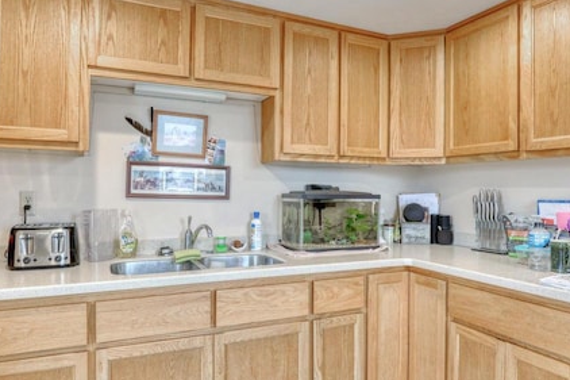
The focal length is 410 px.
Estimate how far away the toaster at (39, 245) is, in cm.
177.3
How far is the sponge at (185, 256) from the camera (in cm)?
204.1
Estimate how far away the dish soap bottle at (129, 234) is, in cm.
211.3
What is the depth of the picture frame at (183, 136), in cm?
227.3
